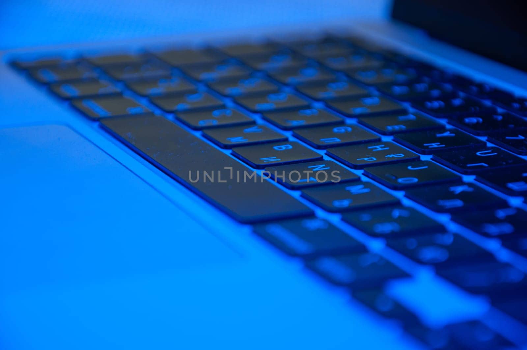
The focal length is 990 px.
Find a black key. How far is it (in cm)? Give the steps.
Position in the image: (203, 161)
Edge pixels: (105, 120), (309, 214)
Size in the image = sqrt((309 - 105)**2 + (214 - 120)**2) = 225 px
True size ~ 5.5 cm
Depth = focal length * true size / size in the image = 990 * 5.5 / 225 = 24.2 cm
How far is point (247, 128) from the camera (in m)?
0.267
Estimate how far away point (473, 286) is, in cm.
19.4
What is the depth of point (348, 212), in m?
0.219
